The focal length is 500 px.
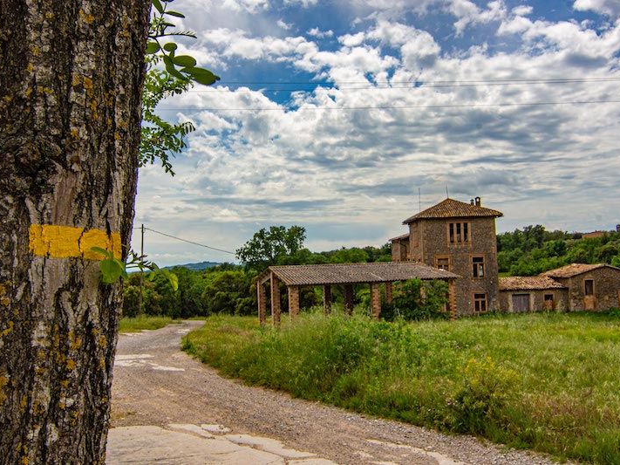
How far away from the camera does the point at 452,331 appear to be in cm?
1518

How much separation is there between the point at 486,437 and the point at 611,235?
2751 inches

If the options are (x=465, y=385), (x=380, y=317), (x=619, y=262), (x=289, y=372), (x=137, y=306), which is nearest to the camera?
(x=465, y=385)

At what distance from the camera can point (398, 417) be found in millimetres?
7480

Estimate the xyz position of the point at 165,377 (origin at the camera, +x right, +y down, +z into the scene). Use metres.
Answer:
(-3.17, 3.18, 11.16)

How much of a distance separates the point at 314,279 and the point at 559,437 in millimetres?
16651

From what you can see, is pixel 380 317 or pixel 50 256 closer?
pixel 50 256

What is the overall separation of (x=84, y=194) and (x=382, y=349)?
29.2ft

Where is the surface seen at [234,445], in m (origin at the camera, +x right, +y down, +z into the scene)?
(-0.89, 2.51, 5.99)

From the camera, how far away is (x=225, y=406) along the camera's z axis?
837 cm

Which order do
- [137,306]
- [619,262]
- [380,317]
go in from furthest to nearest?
[619,262]
[137,306]
[380,317]

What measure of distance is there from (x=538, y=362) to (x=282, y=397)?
16.6 ft

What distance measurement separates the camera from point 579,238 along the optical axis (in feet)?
241

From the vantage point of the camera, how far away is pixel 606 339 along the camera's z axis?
16228 millimetres

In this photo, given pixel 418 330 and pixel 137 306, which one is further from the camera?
pixel 137 306

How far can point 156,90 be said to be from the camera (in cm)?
457

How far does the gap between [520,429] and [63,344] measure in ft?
20.9

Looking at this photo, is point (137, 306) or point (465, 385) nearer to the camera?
point (465, 385)

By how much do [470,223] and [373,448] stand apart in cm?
2832

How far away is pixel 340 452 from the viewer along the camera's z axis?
591 cm

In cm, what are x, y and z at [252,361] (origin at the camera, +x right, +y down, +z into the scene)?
(-127, 286, 1120)

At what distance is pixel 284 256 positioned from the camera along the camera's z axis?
40940mm

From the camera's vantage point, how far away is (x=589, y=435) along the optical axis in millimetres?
5836
